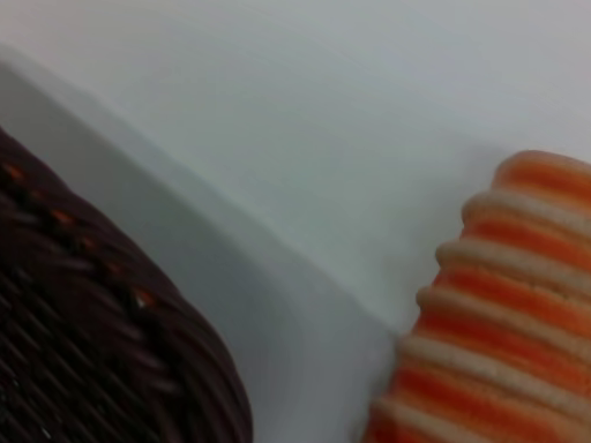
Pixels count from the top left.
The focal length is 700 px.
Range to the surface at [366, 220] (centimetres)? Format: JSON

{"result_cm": 25.3}

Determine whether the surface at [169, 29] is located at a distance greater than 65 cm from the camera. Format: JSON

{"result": false}

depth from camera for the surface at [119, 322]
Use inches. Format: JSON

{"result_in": 5.9}

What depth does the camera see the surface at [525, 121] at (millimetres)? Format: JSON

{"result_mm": 254}

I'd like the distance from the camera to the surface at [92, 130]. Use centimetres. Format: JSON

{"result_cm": 30.0}

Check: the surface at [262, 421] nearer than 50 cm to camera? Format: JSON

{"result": true}

